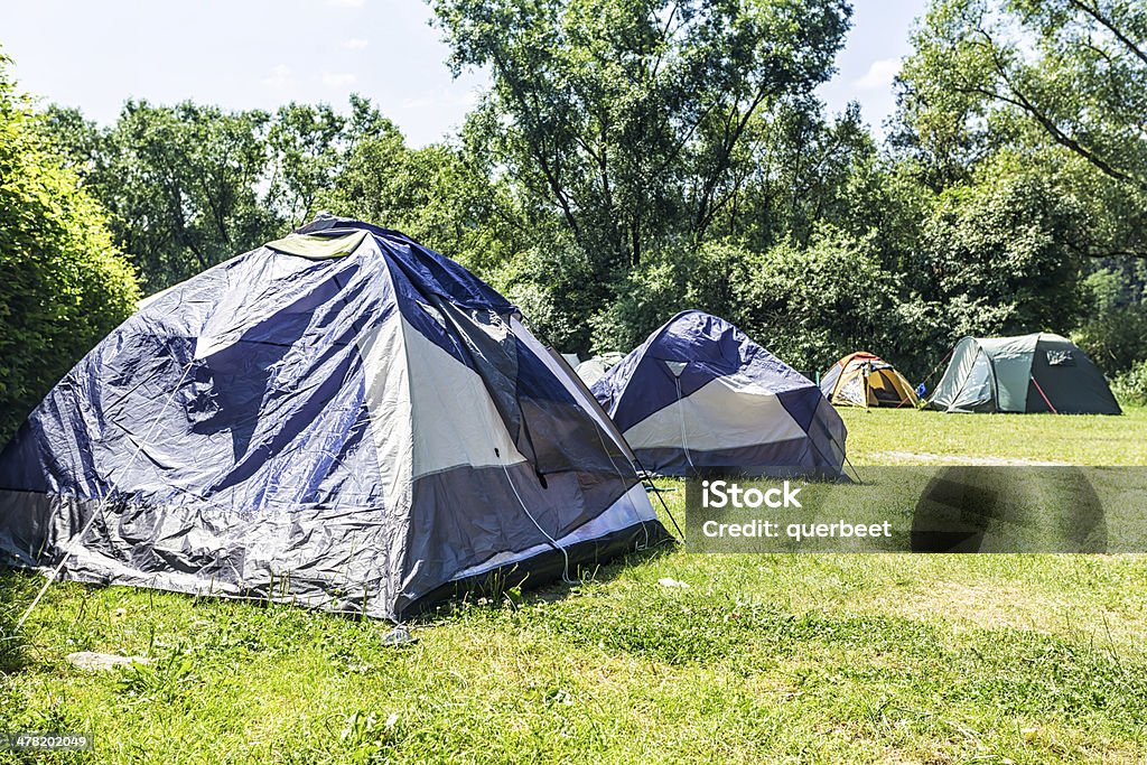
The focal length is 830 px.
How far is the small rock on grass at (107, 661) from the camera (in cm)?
364.3
